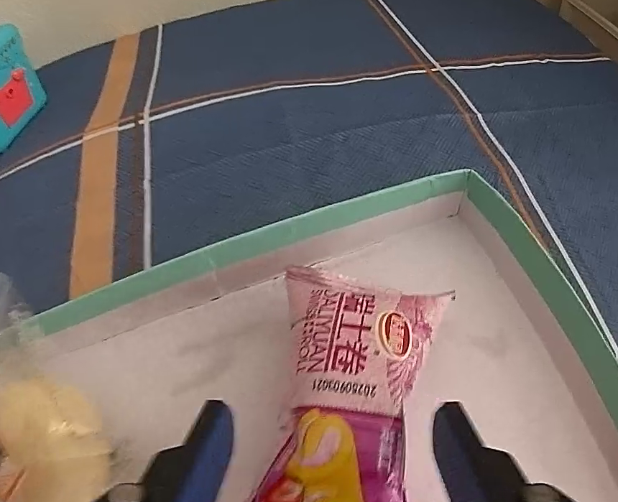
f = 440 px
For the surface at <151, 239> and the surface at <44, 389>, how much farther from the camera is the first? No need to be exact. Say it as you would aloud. nine centimetres
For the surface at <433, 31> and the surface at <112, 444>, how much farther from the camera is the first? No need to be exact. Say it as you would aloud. seventeen centimetres
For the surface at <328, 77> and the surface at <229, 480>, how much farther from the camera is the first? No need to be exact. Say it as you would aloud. fourteen centimetres
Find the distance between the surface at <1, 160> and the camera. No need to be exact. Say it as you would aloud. twenty-eight centimetres
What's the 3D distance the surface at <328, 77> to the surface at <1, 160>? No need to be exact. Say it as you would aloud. twenty-five centimetres
